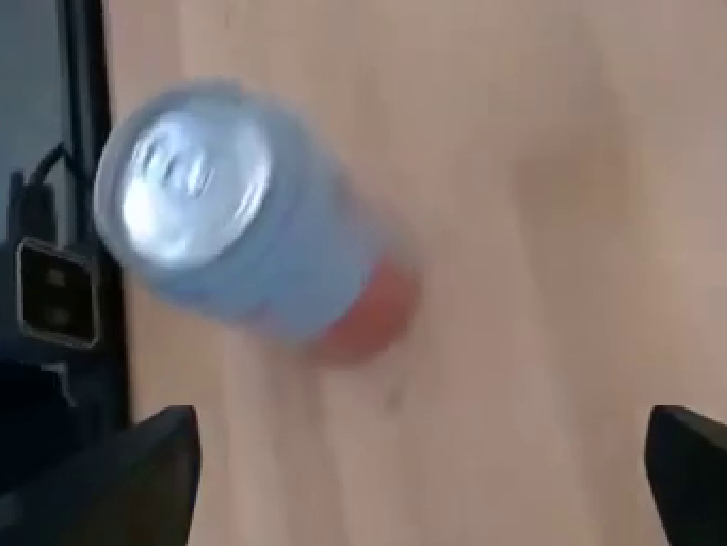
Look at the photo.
To keep clear of the lid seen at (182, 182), which way should the gripper head, right or left, from the camera's view?
Answer: right
If the lid were pushed a little toward the right edge of the frame, would it get farther from the centre?
Answer: no
